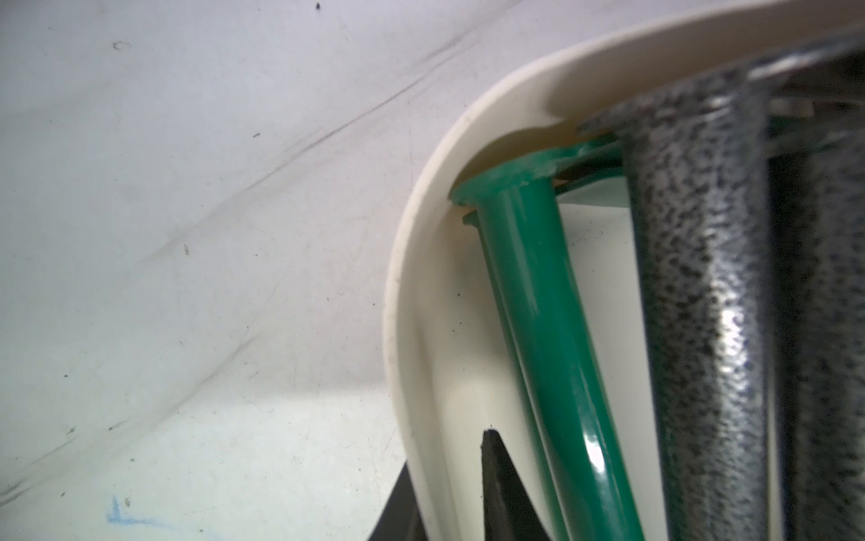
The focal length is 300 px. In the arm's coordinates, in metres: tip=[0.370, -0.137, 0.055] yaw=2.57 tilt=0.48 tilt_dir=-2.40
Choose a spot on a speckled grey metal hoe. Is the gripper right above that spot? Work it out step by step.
Speckled grey metal hoe: at (692, 128)
Going straight down, the gripper lands at: (433, 393)
Gap right in the picture ≈ 0.039 m
Gap up in the picture ≈ 0.075 m
Picture right, in the arm's axes = (cos(yaw), sin(yaw)) = (cos(2.57), sin(2.57)) = (-0.841, 0.541)
Picture up, in the arm's axes = (-sin(yaw), cos(yaw)) = (-0.541, -0.841)
Move = gap right * picture right + gap up * picture up = 0.039 * (-0.841, 0.541) + 0.075 * (-0.541, -0.841) = (-0.073, -0.042) m
New position = tip + move = (0.370, -0.137) + (-0.073, -0.042) = (0.297, -0.179) m
Distance to move = sqrt((-0.073)^2 + (-0.042)^2) = 0.084 m
Lined up (within 0.02 m)? 0.084 >= 0.02, so no
